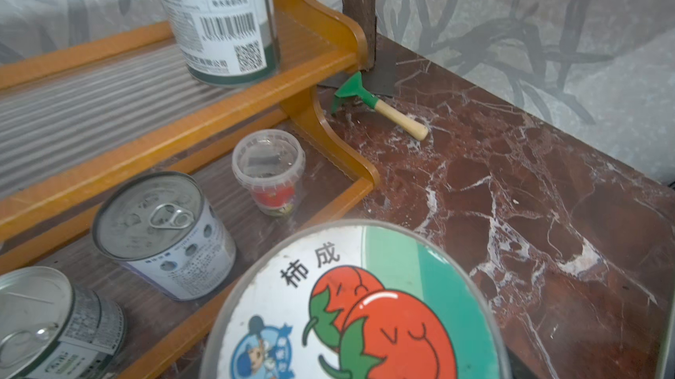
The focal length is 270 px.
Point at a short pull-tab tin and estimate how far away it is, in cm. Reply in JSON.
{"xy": [180, 218], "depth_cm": 20.1}
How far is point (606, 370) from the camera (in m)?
0.252
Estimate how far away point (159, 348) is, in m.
0.217
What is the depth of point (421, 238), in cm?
9.8
